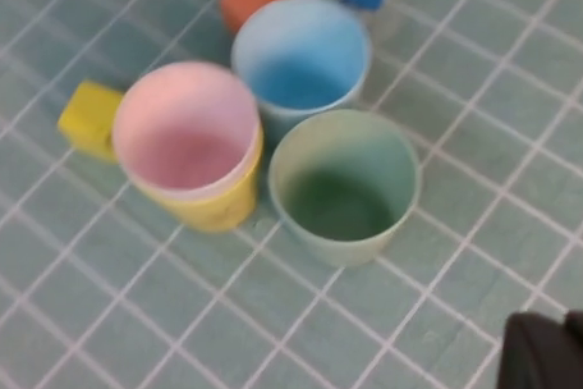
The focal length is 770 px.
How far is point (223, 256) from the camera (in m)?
0.465
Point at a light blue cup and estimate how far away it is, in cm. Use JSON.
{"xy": [301, 54], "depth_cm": 48.4}
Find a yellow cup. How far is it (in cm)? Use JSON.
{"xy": [188, 132], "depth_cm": 47.0}
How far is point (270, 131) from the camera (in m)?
0.456
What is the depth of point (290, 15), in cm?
46.1
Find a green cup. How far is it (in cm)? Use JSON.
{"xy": [344, 170], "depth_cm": 46.7}
